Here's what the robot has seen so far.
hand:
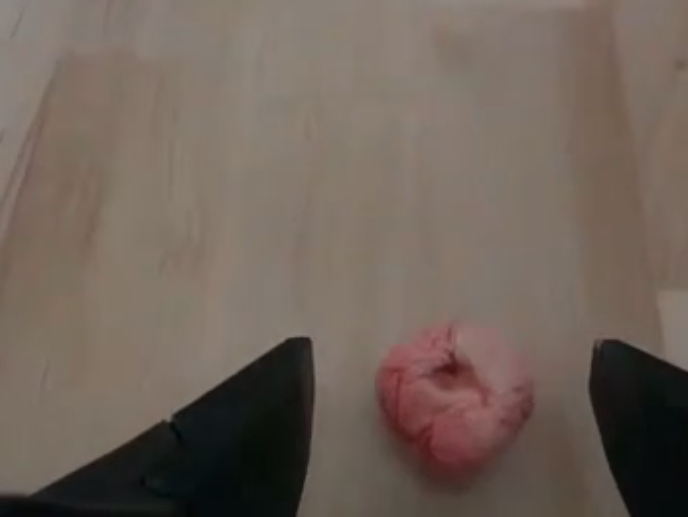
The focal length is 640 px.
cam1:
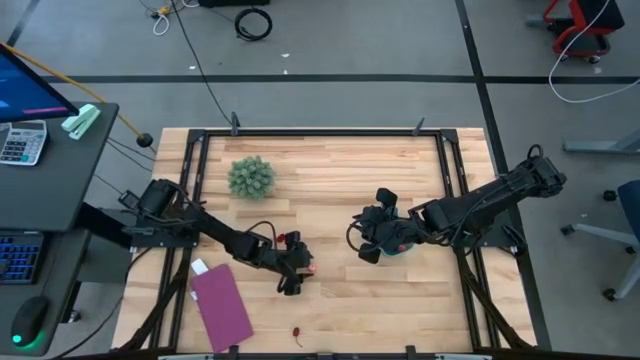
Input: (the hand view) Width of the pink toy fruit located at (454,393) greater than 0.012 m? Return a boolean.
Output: True
